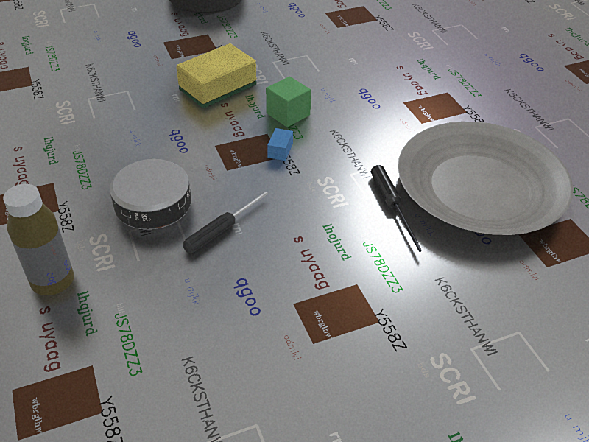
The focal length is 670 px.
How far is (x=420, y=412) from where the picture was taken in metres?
0.572

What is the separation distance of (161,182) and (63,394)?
0.247 metres

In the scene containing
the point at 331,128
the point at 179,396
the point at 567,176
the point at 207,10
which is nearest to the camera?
the point at 179,396

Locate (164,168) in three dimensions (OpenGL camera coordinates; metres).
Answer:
(-0.144, 0.058, -0.740)

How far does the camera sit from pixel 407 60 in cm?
97.2

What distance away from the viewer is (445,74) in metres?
0.947

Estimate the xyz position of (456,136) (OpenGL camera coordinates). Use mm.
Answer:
(199, 104, -821)

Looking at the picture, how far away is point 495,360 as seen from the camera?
0.610 metres

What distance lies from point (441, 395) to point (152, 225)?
1.120ft

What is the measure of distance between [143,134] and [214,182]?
0.432ft

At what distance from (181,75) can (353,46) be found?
0.894 feet

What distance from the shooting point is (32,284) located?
64.8 cm

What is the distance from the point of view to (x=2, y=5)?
107.0 cm

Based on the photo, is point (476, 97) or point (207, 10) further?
point (207, 10)

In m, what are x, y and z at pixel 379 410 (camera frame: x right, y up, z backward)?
(0.073, -0.163, -0.573)

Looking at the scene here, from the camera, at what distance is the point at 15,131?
839 mm

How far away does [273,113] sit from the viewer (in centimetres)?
86.1

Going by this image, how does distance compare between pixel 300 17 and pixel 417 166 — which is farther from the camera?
pixel 300 17

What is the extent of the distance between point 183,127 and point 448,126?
1.092 ft

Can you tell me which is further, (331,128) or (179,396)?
(331,128)

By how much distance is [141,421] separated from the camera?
22.15 inches

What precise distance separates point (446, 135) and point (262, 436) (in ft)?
1.454

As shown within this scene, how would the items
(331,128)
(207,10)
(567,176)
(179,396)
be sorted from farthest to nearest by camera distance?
(207,10), (331,128), (567,176), (179,396)
